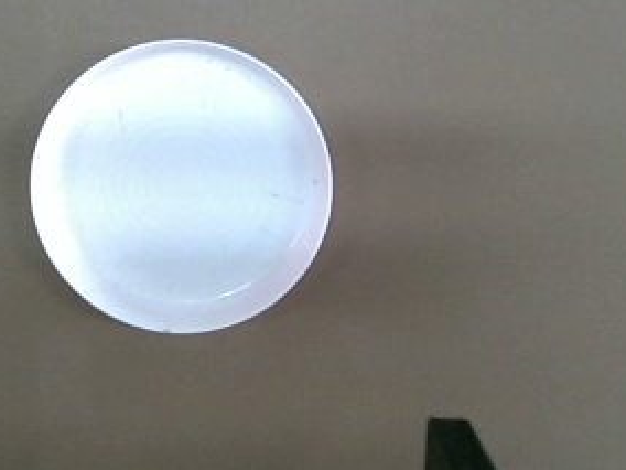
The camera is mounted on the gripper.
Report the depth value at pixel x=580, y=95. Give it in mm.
549 millimetres
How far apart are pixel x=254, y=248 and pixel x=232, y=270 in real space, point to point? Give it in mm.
20 millimetres
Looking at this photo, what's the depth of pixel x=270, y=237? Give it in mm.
549 millimetres
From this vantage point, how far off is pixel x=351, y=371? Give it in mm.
585 millimetres
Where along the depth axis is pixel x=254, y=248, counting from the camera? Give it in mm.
550 millimetres
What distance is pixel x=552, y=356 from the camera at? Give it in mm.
596 millimetres
